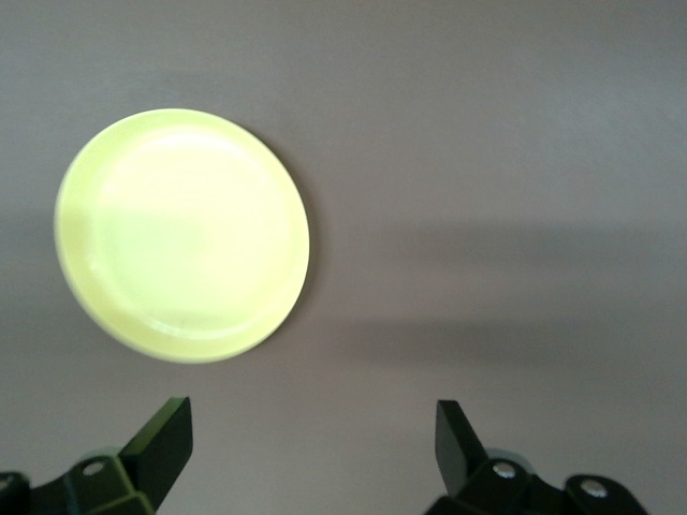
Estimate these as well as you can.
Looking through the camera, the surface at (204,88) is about 29.2 centimetres away.
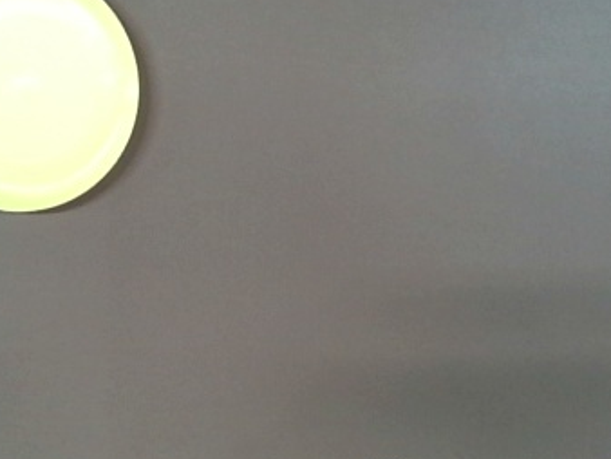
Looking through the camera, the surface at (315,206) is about 55.0 centimetres away.
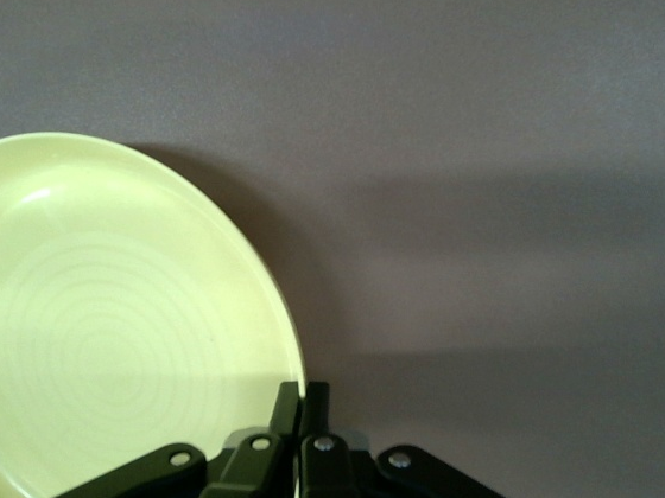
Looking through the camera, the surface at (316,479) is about 9.9 centimetres away.
